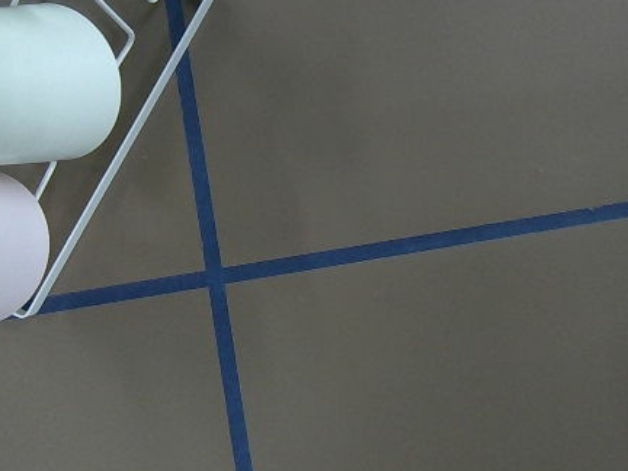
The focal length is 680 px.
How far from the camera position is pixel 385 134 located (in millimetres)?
415

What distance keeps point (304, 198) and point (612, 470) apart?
0.249 m

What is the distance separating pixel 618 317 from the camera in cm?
41.6

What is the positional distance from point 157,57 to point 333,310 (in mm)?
189

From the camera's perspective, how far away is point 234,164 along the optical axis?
413 millimetres

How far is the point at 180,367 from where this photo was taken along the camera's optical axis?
16.16 inches

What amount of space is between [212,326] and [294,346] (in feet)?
0.166

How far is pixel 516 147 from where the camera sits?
41.6cm

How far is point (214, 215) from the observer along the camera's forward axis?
412 millimetres

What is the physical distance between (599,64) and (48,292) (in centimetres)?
36.6

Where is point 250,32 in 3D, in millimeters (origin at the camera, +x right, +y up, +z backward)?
(-39, 126, -414)

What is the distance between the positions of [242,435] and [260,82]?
0.705 ft

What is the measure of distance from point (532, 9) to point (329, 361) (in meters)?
0.252

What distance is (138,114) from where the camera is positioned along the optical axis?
0.410 m

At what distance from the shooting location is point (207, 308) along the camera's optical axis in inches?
16.19

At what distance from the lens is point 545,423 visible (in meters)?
0.414

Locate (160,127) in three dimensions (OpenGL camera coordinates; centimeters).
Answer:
(-9.4, 6.6, -41.2)

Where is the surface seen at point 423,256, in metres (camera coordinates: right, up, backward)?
(0.067, -0.013, -0.414)
